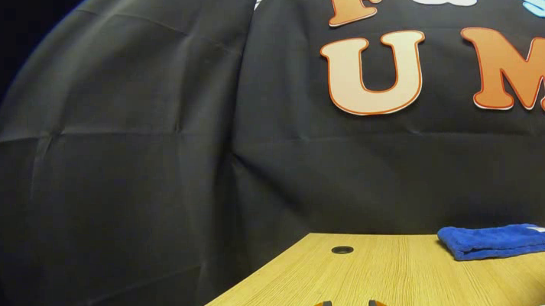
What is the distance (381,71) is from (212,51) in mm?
545

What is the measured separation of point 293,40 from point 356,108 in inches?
15.74

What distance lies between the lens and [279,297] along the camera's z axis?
0.333m

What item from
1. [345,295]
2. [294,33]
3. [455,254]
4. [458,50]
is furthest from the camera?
[294,33]

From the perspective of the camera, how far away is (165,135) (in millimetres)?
577

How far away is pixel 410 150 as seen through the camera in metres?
0.609

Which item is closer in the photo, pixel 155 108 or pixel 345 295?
pixel 345 295

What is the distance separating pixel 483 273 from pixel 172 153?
2.478ft

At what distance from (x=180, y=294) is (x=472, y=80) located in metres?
1.010

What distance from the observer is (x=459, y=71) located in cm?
52.7

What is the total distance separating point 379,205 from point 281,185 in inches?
12.91

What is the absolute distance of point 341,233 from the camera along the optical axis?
0.716m

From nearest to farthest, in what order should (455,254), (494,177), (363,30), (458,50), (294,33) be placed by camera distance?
(455,254) → (494,177) → (458,50) → (363,30) → (294,33)

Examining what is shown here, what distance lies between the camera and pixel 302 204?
0.786m

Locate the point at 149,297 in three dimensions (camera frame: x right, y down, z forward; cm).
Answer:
(-31.5, 33.2, 42.0)

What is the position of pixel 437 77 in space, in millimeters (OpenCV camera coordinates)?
(445, -281, 567)

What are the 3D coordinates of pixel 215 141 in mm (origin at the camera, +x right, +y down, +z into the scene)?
(-167, -42, 701)

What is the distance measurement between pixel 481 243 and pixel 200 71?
0.912m

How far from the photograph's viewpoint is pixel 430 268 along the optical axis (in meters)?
0.364

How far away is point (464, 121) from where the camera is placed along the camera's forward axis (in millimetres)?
521

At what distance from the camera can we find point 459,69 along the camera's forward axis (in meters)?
0.528

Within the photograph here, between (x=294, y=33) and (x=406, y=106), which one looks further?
(x=294, y=33)

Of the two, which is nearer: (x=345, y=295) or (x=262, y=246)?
(x=345, y=295)
